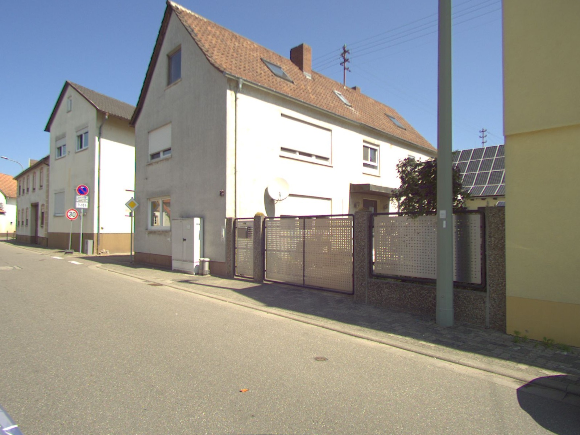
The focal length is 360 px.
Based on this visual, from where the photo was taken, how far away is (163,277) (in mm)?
11188

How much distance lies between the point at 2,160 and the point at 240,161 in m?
35.5

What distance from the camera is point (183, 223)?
11539 mm

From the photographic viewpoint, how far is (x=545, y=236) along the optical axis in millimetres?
5203

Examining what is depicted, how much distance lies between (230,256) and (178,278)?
187 centimetres

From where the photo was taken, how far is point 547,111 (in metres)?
5.15

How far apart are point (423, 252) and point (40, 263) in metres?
15.4

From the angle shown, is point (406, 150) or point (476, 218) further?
point (406, 150)

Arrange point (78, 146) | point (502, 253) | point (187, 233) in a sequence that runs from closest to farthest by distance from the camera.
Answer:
1. point (502, 253)
2. point (187, 233)
3. point (78, 146)

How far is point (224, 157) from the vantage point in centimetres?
1070

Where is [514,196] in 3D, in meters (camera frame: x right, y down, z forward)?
(3.55, -0.32, 5.98)

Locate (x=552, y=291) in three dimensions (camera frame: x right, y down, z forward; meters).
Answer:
(3.52, 0.97, 5.11)

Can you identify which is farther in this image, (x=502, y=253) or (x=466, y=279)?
(x=466, y=279)

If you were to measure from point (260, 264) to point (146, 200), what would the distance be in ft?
24.6

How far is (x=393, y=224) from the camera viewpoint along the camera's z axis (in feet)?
22.8

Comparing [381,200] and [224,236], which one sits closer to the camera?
[224,236]

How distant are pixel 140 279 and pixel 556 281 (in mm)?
9745

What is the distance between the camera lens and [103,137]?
19849 millimetres

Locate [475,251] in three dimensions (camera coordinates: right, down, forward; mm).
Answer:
(3041, 546, 6160)

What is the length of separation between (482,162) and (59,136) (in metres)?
33.5

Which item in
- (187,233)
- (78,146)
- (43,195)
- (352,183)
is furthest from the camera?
(43,195)

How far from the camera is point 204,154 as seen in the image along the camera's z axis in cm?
1144

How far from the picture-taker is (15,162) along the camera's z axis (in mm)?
34442
